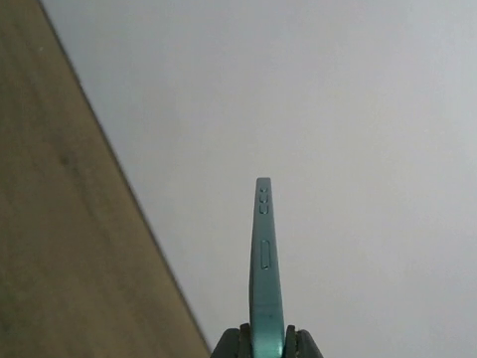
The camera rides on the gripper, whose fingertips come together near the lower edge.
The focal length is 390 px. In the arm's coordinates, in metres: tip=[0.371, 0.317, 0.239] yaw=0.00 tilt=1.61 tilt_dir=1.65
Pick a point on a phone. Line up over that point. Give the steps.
Phone: pixel (267, 273)
Going straight down, the gripper lands: left of the image
Offset right in the image: about -0.013 m (measured in the arm's xy plane; from this camera angle, the point appears right of the landing spot)
Offset up in the image: about 0.017 m
Image right, in the arm's axes = (cos(yaw), sin(yaw)) = (cos(0.00), sin(0.00)) = (1.000, 0.000)
Image up, in the arm's axes = (-sin(yaw), cos(yaw)) = (0.000, 1.000)
Move = offset right * image right + offset up * image up = -0.013 * (1.000, 0.000) + 0.017 * (0.000, 1.000) = (-0.013, 0.017) m
New position = tip + move = (0.371, 0.317) + (-0.013, 0.017) = (0.358, 0.334) m
Distance to move = sqrt((-0.013)^2 + 0.017^2) = 0.021 m
Lined up already (within 0.02 m)? 0.021 >= 0.02, so no
